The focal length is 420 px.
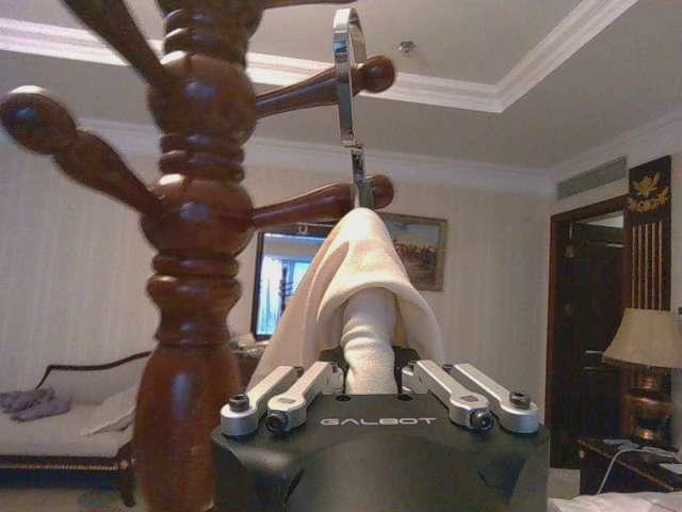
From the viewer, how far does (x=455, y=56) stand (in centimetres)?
227.9

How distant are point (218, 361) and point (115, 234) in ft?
10.971

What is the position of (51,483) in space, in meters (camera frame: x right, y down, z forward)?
(-1.838, 1.398, 2.623)

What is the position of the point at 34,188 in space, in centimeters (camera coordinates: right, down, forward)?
(-234.4, -56.0, 315.6)

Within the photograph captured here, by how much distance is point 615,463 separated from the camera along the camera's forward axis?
2063 millimetres

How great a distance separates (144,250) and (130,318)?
53.1 centimetres

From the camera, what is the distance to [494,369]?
139.35 inches

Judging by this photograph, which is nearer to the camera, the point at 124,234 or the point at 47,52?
the point at 47,52

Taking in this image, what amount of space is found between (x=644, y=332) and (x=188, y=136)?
105.56 inches

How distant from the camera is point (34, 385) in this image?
305.3 cm

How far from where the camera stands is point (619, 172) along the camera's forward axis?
293.8 centimetres

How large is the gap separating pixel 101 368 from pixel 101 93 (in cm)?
193.6

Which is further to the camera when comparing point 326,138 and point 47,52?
point 326,138

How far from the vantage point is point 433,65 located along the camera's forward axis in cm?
238.3

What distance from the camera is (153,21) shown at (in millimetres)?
2109

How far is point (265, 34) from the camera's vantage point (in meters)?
2.172

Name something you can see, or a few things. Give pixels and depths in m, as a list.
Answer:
- coat stand [193,268]: 0.309 m
